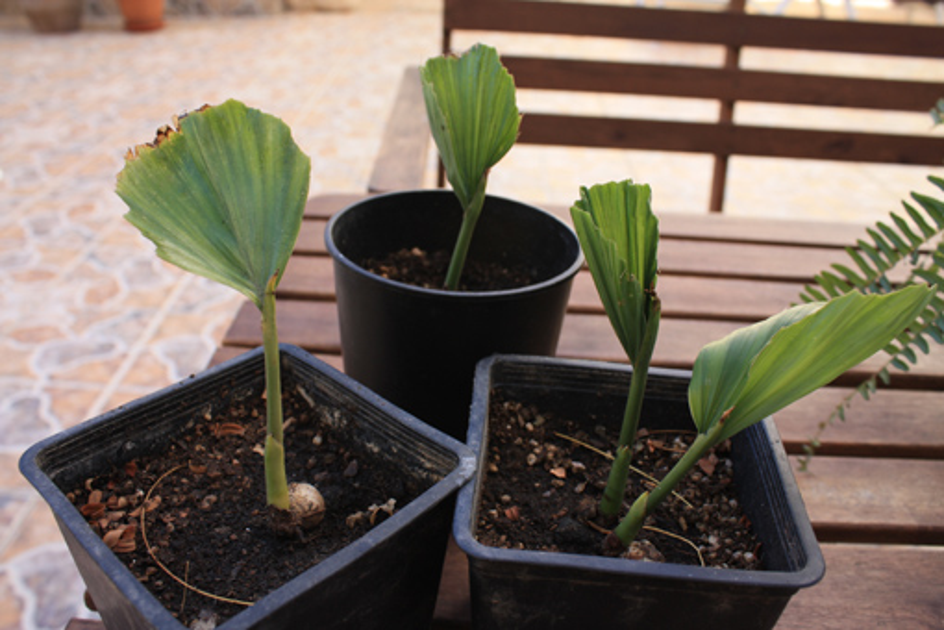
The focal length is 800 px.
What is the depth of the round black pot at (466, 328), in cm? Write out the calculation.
Opposite edges: (331, 262), (582, 262)
Real span ~ 20.6 cm
Apparent span = 582 - 331 = 251 px
Distance = focal length * real span / apparent span = 800 * 20.6 / 251 = 65.7 cm
